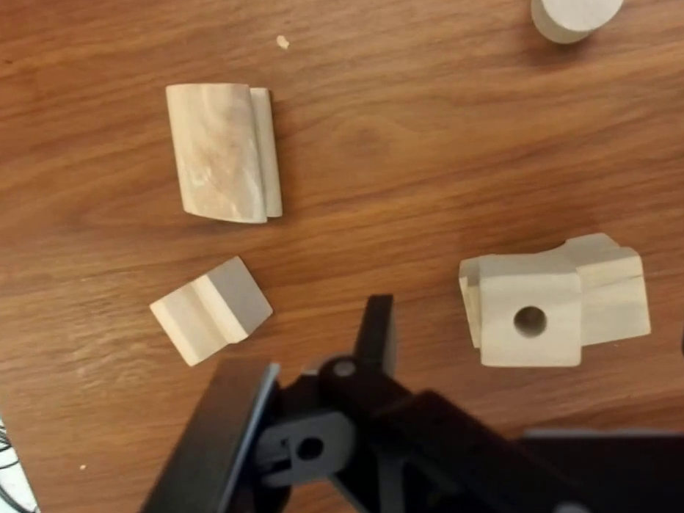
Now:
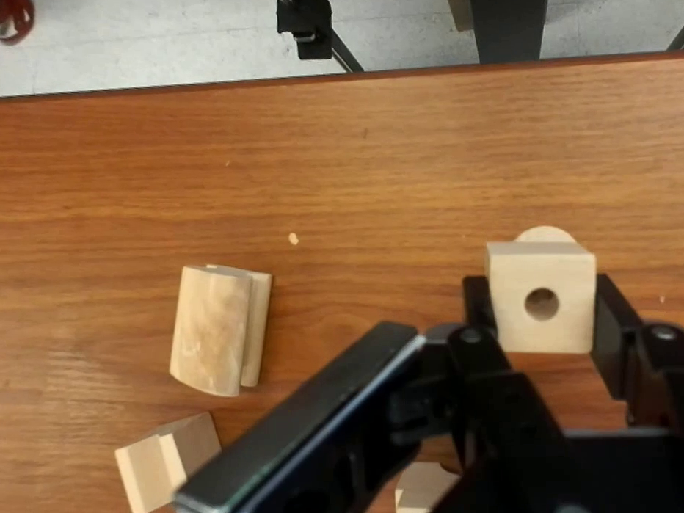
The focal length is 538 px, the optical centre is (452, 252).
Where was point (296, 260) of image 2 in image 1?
[291, 66]
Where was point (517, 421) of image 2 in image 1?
on the gripper
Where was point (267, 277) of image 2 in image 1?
[263, 92]
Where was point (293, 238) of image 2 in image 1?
[282, 42]
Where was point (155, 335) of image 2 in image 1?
[156, 187]
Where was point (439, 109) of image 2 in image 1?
out of view
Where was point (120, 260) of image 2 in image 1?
[90, 110]
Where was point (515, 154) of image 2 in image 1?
out of view
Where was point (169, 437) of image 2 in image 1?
[204, 278]
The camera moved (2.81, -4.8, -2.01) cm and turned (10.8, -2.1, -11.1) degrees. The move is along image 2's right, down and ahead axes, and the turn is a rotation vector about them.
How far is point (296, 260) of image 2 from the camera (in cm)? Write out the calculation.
In image 1: (291, 66)
Lens distortion: small
Corrected for the turn = (291, 66) rotated by (-10.8, 2.1, 11.1) degrees = (346, 151)
Shift in y = 151 - 260 = -109 px
Pixels from centre = 151 - 252 = -101 px
Depth = (focal length · move down - pixels from centre · move ahead) / shift = (538 · (-4.8) - (-101) · (-2.01)) / (-109) = (-2582.4 - 203.01) / (-109) = -2785.41 / (-109) = 25.6 cm
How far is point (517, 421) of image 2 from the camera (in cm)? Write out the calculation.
In image 1: it moves with the camera, so can't triangulate
Depth by eye ≈ 9.0 cm
